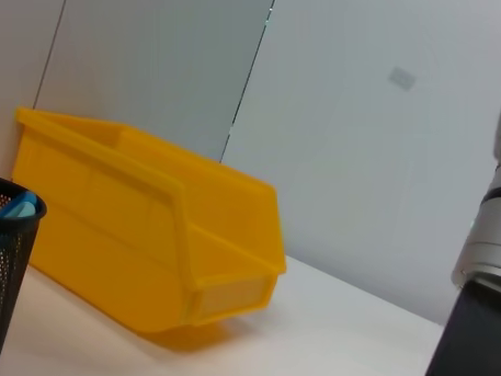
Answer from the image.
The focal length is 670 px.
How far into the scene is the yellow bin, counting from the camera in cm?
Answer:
46.7 centimetres.
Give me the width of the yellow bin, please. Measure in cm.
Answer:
23.1 centimetres.
